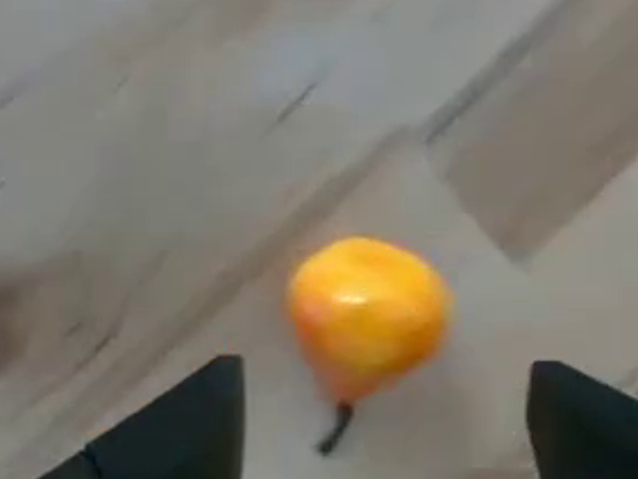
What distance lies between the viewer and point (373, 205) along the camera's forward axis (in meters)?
0.163

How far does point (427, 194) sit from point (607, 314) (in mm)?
55

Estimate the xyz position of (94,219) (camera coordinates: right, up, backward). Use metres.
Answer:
(-0.046, 0.004, -0.151)

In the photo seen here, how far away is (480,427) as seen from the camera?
0.172m

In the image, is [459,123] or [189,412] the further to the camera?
[459,123]

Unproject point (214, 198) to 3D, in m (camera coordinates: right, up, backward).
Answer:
(-0.022, 0.009, -0.156)

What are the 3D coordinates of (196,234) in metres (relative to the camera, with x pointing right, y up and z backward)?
(-0.026, 0.001, -0.156)

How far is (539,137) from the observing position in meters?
0.170

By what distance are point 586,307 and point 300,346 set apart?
7.4 centimetres

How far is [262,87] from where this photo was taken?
0.156 meters

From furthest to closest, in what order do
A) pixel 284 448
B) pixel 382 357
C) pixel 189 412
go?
pixel 284 448 > pixel 382 357 > pixel 189 412

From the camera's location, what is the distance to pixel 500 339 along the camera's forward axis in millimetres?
172

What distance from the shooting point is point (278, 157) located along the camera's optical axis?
0.518ft

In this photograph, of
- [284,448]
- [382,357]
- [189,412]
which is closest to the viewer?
[189,412]

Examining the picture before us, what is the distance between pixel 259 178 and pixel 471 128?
0.049 metres

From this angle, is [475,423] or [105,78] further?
[475,423]

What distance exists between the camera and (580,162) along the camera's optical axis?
173mm

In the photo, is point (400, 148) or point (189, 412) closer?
point (189, 412)

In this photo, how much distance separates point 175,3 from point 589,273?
0.367 feet

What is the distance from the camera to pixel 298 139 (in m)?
0.159

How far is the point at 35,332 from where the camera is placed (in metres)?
0.150

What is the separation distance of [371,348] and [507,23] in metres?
0.082
